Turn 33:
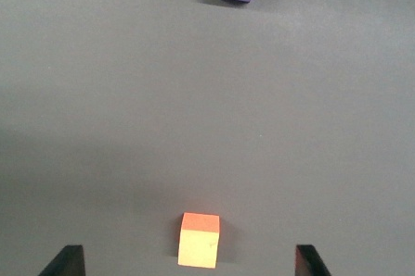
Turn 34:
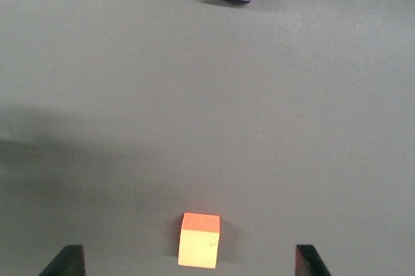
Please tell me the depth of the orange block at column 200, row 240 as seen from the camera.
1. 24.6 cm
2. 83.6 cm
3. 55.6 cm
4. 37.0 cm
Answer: 3. 55.6 cm
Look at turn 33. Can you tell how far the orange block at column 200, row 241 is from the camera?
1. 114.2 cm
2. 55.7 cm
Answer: 2. 55.7 cm
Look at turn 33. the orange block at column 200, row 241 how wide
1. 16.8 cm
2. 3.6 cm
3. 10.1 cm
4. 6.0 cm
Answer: 4. 6.0 cm
